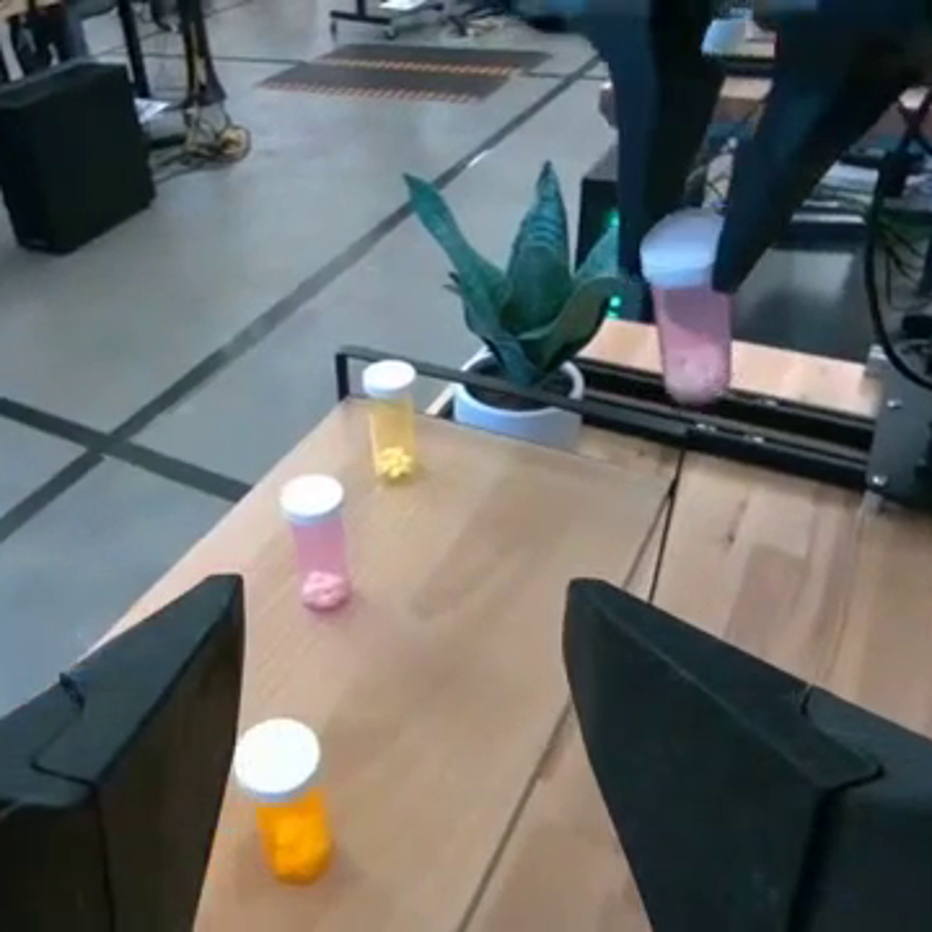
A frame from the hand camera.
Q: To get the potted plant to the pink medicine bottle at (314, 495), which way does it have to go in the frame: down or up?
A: down
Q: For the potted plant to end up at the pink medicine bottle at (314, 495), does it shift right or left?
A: left
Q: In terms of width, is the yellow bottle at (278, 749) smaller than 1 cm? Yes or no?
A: no
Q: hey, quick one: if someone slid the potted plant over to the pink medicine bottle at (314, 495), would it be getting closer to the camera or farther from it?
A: closer
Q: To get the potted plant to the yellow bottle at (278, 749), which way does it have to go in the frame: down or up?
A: down
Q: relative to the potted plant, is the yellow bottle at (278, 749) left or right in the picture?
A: left
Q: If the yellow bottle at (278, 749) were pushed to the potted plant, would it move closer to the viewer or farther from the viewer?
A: farther
